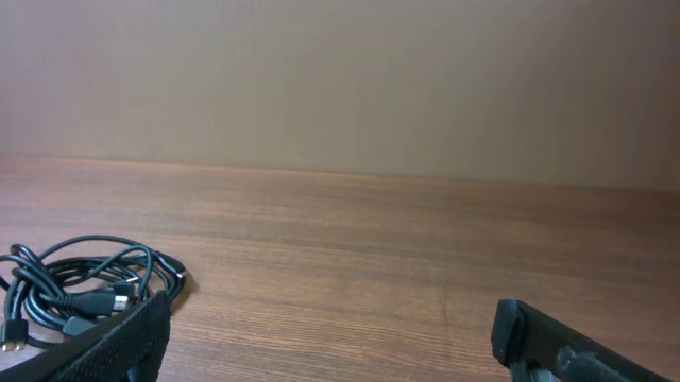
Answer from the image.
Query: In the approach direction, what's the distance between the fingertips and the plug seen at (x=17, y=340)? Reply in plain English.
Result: In the pointing direction, the distance still to close between the jaws and the plug seen at (x=17, y=340) is 4.6 inches.
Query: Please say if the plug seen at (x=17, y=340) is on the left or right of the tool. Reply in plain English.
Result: Horizontally, the plug seen at (x=17, y=340) is offset from the gripper to the left.
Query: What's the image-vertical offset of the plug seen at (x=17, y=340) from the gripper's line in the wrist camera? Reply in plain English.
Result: The gripper's vertical error to the plug seen at (x=17, y=340), expressed in its own frame, is 5.6 inches down.
